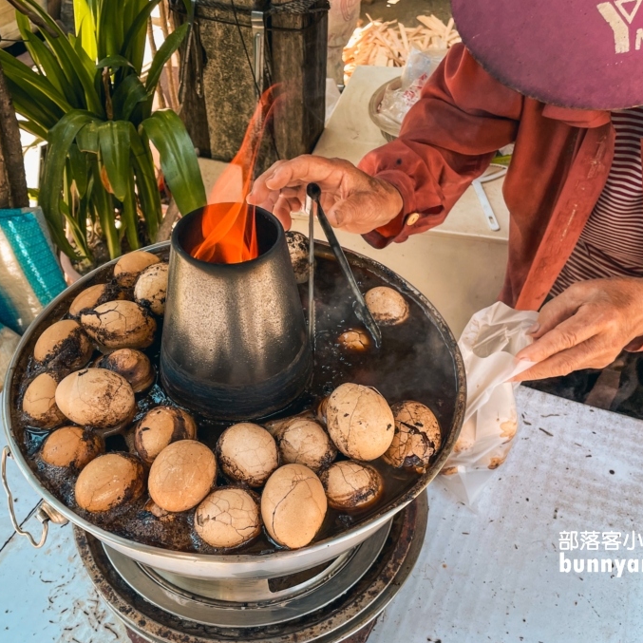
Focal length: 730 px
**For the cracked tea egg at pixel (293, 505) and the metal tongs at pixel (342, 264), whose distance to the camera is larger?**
The metal tongs

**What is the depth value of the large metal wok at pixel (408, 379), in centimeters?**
55 centimeters

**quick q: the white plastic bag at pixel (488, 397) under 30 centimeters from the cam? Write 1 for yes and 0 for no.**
0

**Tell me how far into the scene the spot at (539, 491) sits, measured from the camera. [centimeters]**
70 centimeters

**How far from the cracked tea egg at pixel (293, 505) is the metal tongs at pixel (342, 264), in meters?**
0.19 meters

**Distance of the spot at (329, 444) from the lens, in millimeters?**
498 millimeters

